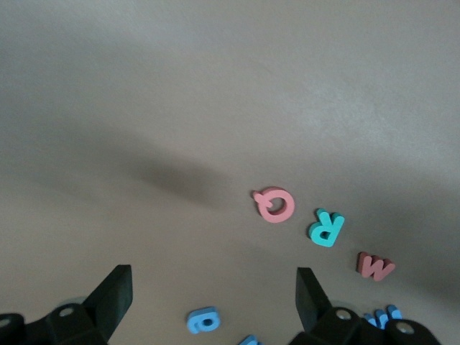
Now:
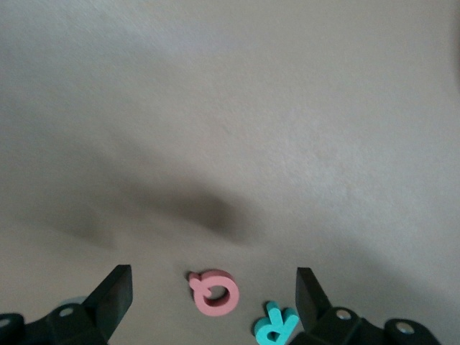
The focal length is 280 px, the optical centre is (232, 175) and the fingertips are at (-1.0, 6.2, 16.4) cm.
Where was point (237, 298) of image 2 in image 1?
[293, 207]
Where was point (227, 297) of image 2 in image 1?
[284, 207]
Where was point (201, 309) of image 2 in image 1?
[266, 218]
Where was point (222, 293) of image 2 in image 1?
[280, 205]
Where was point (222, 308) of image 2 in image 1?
[282, 216]
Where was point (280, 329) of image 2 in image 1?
[330, 229]
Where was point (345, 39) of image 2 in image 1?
out of view
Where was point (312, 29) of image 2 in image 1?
out of view
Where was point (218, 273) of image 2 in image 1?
[275, 188]
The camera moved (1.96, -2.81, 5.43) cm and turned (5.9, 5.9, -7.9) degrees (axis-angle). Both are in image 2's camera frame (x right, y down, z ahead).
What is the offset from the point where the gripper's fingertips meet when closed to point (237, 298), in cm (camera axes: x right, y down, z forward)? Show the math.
Same point in image 1: (293, 207)
Lens distortion: small
With the camera's turn undone = (293, 207) rotated by (-5.9, -5.9, 7.9) degrees = (257, 242)
Shift in y = 242 − 298 = -56 px
Pixels from centre = 242 − 175 = 67 px
Depth = (focal length × move down − pixels from centre × move ahead) / shift = (280 × (-2.81) − 67 × 5.43) / (-56) = (-786.8 − 363.81) / (-56) = -1150.61 / (-56) = 20.5 cm
Right of the camera = (x − centre x) × depth / focal length = (237 − 232) × 20.5 / 280 = 0.4 cm
Down from the camera = (y − centre y) × depth / focal length = (298 − 175) × 20.5 / 280 = 9.0 cm
From the fingertips = (right, down, depth) − fingertips = (0.4, 9.0, 20.5) − (-1.0, 6.2, 16.4) = (1.4, 2.8, 4.1) cm
Would the fingertips close on that exact spot? no
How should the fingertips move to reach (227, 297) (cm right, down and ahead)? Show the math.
Same point in image 1: (284, 207)
Lens distortion: small
With the camera's turn undone = (284, 207) rotated by (-5.9, -5.9, 7.9) degrees = (248, 241)
Shift in y = 241 − 297 = -56 px
Pixels from centre = 241 − 175 = 66 px
Depth = (focal length × move down − pixels from centre × move ahead) / shift = (280 × (-2.81) − 66 × 5.43) / (-56) = (-786.8 − 358.38) / (-56) = -1145.18 / (-56) = 20.4 cm
Right of the camera = (x − centre x) × depth / focal length = (227 − 232) × 20.4 / 280 = -0.4 cm
Down from the camera = (y − centre y) × depth / focal length = (297 − 175) × 20.4 / 280 = 8.9 cm
From the fingertips = (right, down, depth) − fingertips = (-0.4, 8.9, 20.4) − (-1.0, 6.2, 16.4) = (0.6, 2.7, 4.0) cm
Would the fingertips close on that exact spot? no
